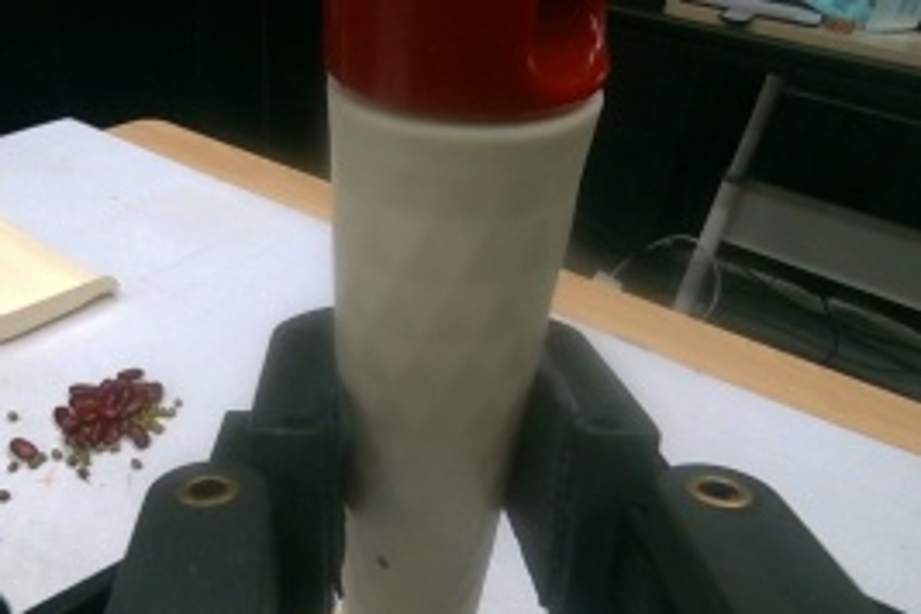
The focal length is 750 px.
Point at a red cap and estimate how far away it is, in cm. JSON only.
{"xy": [467, 15], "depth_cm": 5.5}
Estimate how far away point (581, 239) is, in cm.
192.9
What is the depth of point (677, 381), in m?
0.442
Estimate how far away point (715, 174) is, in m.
1.598
